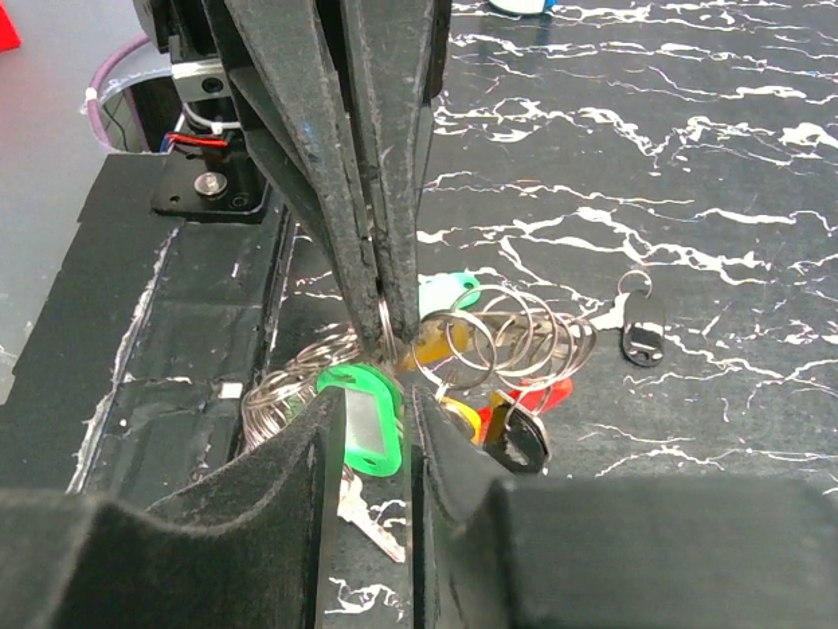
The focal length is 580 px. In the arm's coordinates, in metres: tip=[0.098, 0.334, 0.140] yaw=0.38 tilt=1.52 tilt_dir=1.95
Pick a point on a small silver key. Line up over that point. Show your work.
Small silver key: pixel (390, 550)
Spot straight below the gripper: (370, 397)
Offset right in the picture ~ 0.007 m
Offset up in the picture ~ -0.002 m
Picture right, in the arm's axes = (cos(yaw), sin(yaw)) = (cos(0.38), sin(0.38)) = (0.929, 0.371)
Picture up, in the arm's axes = (-sin(yaw), cos(yaw)) = (-0.371, 0.929)
Move = offset right * picture right + offset up * picture up = 0.007 * (0.929, 0.371) + (-0.002) * (-0.371, 0.929) = (0.007, 0.001) m
New position = tip + move = (0.098, 0.334) + (0.007, 0.001) = (0.105, 0.335) m
Distance to move = sqrt(0.007**2 + 0.001**2) = 0.007 m
Lined up before moving (within 0.02 m)? 0.007 < 0.02, so yes
